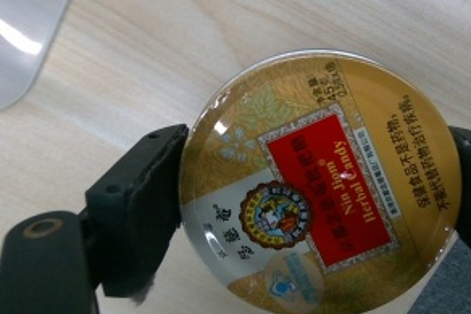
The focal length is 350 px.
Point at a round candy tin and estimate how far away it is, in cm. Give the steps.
Pixel: (320, 184)
Opposite edges: (181, 183), (460, 183)
Apparent size = 460 - 181 = 279 px
Actual size ≈ 6.0 cm
Distance = focal length × actual size / apparent size = 350 × 6.0 / 279 = 7.5 cm
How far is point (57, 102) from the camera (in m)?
0.141
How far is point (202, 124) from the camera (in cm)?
7.3
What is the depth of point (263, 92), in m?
0.071
